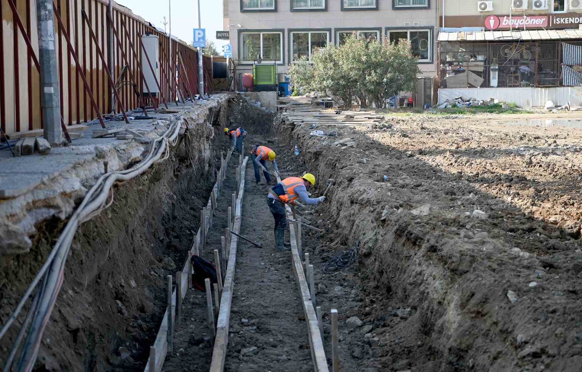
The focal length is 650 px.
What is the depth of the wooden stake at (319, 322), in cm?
686.7
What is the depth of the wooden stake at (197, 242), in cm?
997.7
